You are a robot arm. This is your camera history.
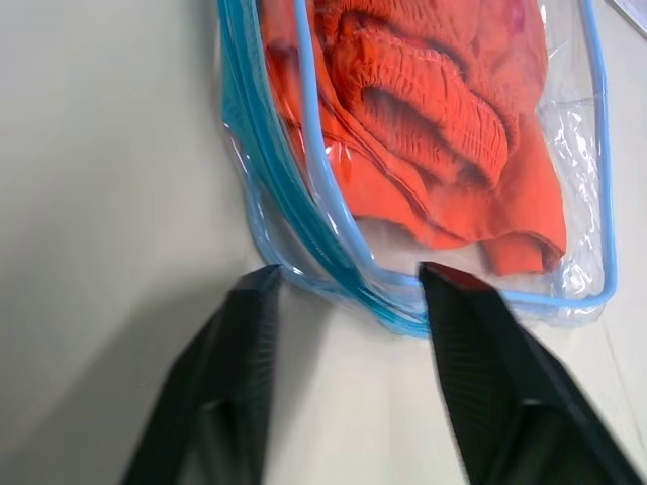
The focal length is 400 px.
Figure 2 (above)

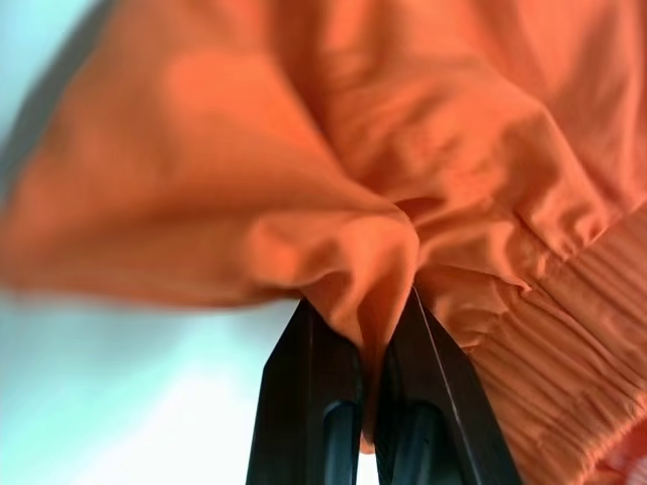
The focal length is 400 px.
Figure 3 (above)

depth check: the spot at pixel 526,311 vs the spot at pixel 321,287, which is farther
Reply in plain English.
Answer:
The spot at pixel 526,311 sits farther back.
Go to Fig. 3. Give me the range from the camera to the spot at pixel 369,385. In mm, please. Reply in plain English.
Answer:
Somewhere near 67mm.
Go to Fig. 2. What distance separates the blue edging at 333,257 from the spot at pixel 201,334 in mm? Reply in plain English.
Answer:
~41mm
